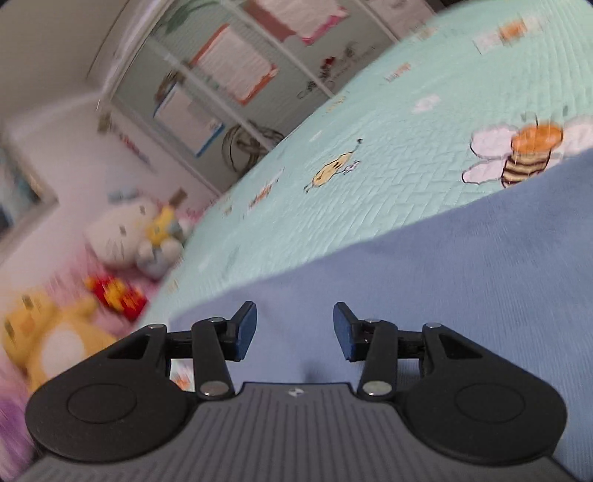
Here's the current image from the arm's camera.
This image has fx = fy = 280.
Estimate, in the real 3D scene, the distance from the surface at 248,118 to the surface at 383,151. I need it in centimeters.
Approximately 208 cm.
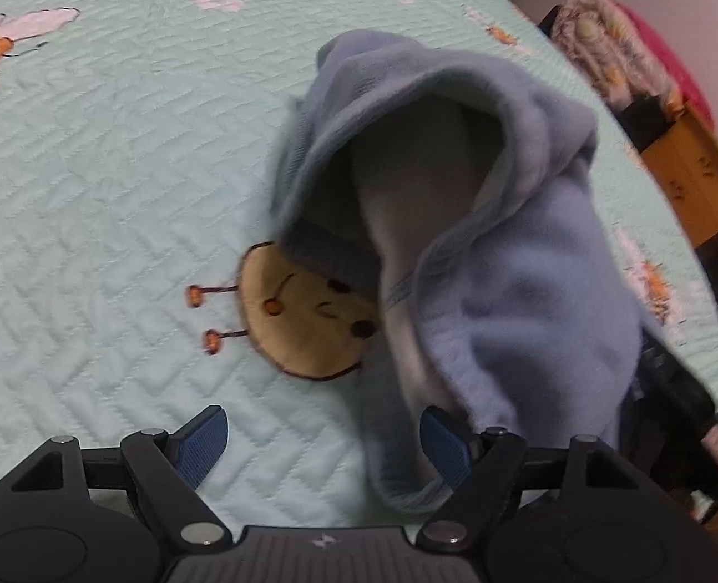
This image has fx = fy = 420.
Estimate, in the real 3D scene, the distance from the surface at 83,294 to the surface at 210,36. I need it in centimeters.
Approximately 25 cm.
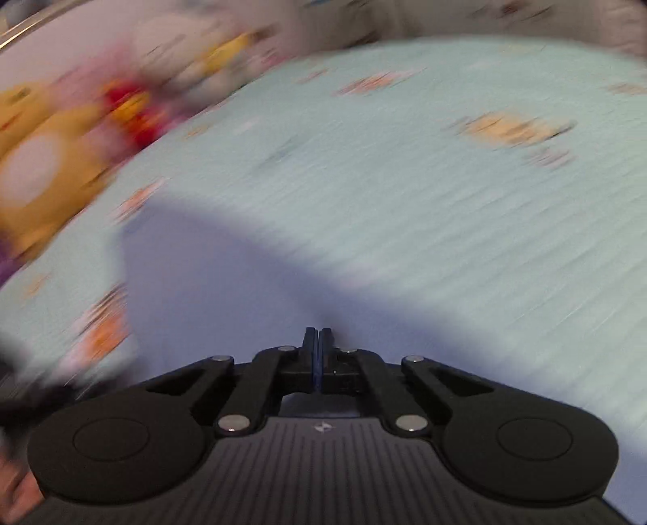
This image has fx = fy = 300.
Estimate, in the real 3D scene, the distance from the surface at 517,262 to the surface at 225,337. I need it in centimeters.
Approximately 18 cm.
